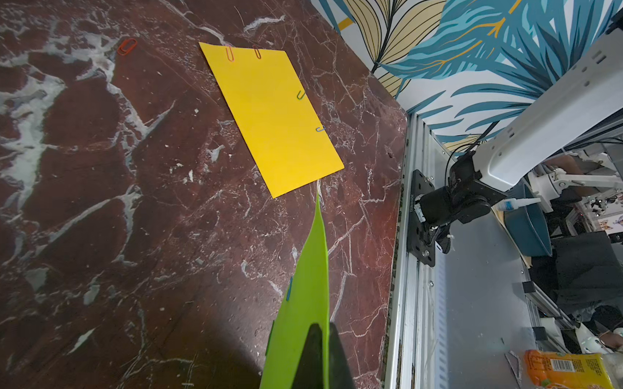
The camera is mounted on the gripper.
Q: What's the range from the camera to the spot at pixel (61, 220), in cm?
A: It's about 19.3 centimetres away.
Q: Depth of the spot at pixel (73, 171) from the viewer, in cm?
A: The depth is 20.7 centimetres.
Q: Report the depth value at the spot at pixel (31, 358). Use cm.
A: 16.3 centimetres from the camera.
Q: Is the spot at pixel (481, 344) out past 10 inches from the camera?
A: yes
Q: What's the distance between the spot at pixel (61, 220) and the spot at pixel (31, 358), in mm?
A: Around 85 millimetres.
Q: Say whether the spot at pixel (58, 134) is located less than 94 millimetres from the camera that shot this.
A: no
